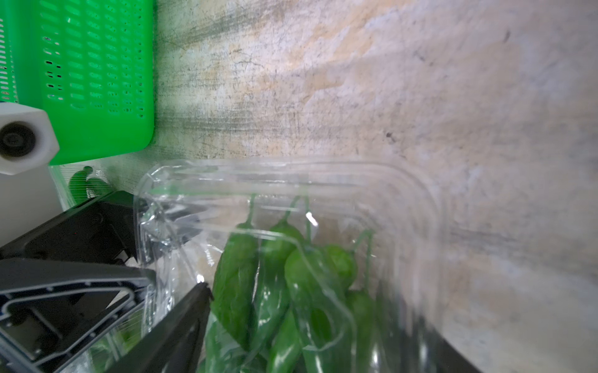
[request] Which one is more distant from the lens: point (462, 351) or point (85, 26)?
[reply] point (85, 26)
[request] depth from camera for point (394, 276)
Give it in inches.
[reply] 4.4
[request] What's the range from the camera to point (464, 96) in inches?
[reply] 3.6
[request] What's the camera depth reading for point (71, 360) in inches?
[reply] 4.6
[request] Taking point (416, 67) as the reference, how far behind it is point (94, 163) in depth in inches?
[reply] 9.9
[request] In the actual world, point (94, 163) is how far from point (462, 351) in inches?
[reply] 19.5
